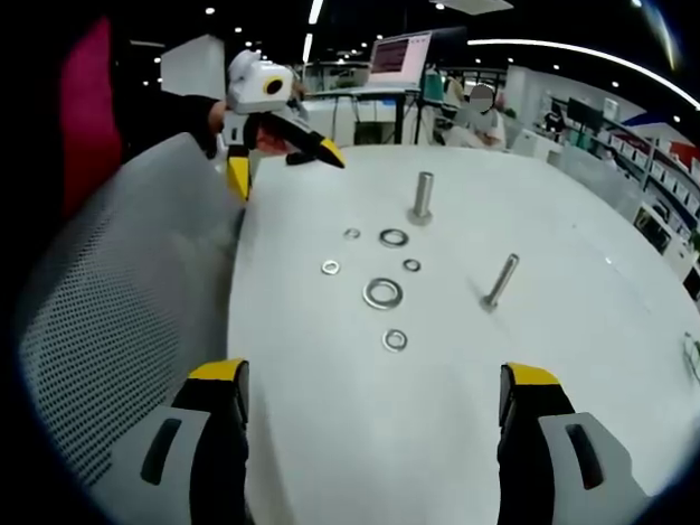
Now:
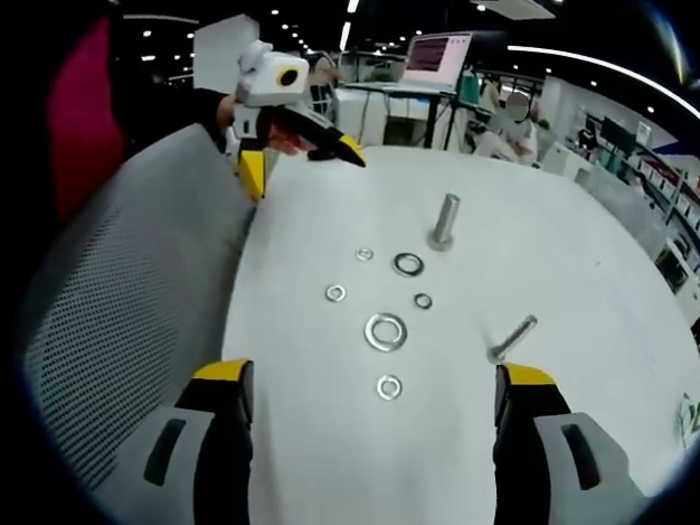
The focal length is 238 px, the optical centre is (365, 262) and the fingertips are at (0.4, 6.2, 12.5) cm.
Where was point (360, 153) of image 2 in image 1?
[338, 154]
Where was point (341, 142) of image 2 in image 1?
[322, 146]
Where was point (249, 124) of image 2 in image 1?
[237, 131]
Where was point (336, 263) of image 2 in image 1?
[327, 244]
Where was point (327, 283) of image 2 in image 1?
[321, 260]
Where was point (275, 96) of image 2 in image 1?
[262, 104]
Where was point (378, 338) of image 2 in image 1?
[375, 299]
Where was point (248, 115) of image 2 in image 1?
[237, 123]
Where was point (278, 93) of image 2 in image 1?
[265, 101]
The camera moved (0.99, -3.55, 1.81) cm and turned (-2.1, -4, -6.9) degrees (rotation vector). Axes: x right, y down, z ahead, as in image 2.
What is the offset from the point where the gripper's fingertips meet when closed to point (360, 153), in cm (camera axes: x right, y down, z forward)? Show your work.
In image 1: (338, 154)
Lens distortion: too large to triangulate
Estimated depth ≈ 27.3 cm
Right of the camera ≈ -0.6 cm
Down from the camera ≈ -13.5 cm
Offset = (right, down, depth) - fingertips = (-0.6, -13.5, 27.3) - (0.4, 6.2, 12.5) = (-1.0, -19.7, 14.8) cm
Is that point where the fingertips would close? no
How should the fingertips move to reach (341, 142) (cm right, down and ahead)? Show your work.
In image 1: (322, 146)
Lens distortion: too large to triangulate
Estimated depth ≈ 26.1 cm
Right of the camera ≈ -2.8 cm
Down from the camera ≈ -14.5 cm
Offset = (right, down, depth) - fingertips = (-2.8, -14.5, 26.1) - (0.4, 6.2, 12.5) = (-3.2, -20.7, 13.6) cm
Is that point where the fingertips would close? no
